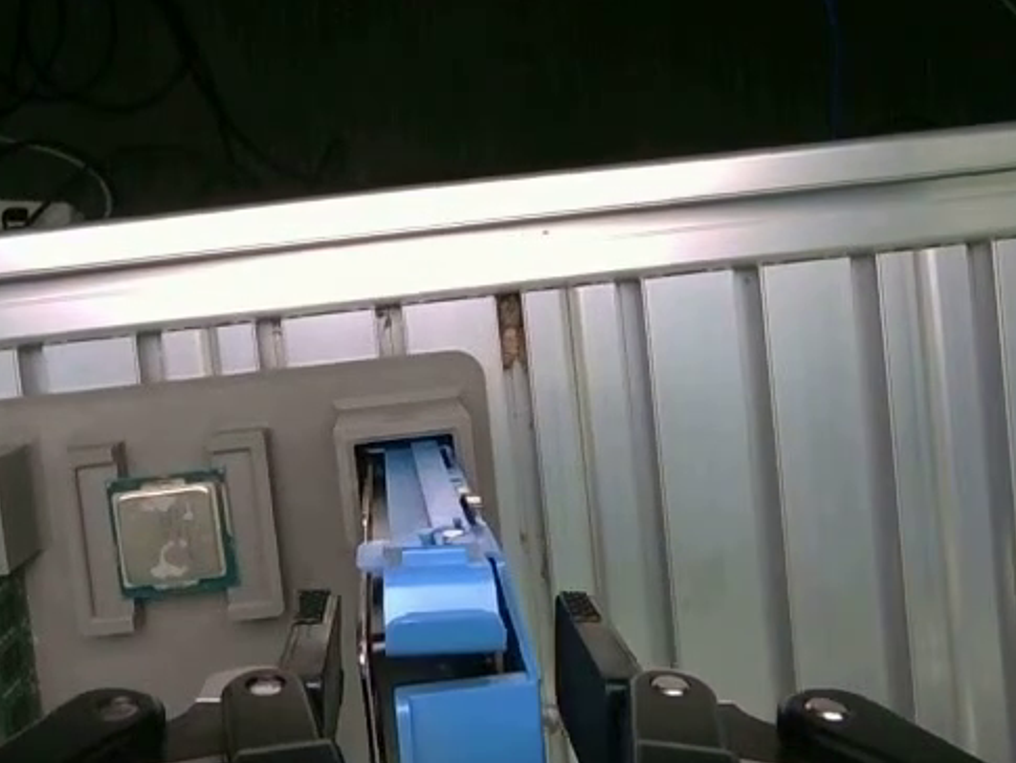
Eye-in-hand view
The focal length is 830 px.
please estimate depth for the processor chip at pixel 172,535
No need to be exact.
=> 255 mm
Is the processor chip at pixel 172,535's width under 10 mm? True or false?
=> False
